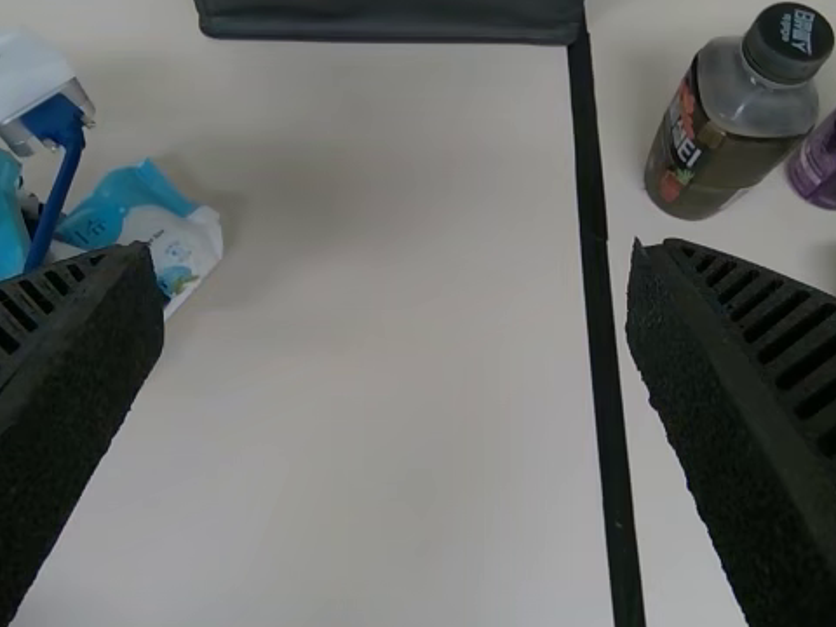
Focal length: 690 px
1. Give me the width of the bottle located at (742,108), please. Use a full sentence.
The real-world width of the bottle located at (742,108) is close to 7.5 centimetres.
